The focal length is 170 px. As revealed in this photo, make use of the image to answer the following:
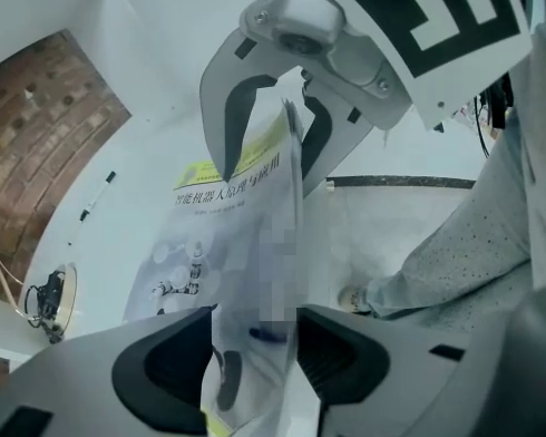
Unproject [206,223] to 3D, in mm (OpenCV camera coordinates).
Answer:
(-64, 5, 154)

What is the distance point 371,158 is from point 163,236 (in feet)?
3.25

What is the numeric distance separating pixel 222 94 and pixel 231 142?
3.6cm

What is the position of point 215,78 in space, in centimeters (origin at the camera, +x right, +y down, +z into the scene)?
(-3.1, -8.4, 8.0)

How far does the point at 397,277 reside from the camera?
0.51 m

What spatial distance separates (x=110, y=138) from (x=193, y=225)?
1.742 ft

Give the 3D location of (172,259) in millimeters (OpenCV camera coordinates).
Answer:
(-96, 39, 141)

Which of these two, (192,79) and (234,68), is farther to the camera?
(192,79)

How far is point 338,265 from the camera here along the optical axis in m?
0.86

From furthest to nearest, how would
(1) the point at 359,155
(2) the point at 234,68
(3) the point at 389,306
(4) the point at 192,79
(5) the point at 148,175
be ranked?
(1) the point at 359,155 → (3) the point at 389,306 → (4) the point at 192,79 → (5) the point at 148,175 → (2) the point at 234,68

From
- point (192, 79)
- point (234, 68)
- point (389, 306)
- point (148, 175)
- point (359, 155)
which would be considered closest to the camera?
point (234, 68)

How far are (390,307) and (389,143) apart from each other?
73.3 centimetres

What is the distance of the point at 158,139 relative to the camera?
376 mm

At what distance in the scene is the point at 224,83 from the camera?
0.270 ft

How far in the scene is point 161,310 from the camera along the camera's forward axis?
113mm

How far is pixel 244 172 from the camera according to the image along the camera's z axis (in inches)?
6.54

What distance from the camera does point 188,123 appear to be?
376 millimetres

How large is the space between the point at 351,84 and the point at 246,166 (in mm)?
118

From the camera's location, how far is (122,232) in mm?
211

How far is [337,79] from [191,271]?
0.17 m

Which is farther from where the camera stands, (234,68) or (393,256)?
(393,256)

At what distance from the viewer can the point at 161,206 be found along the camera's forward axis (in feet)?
0.71

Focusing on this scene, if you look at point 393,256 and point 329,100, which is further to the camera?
point 393,256
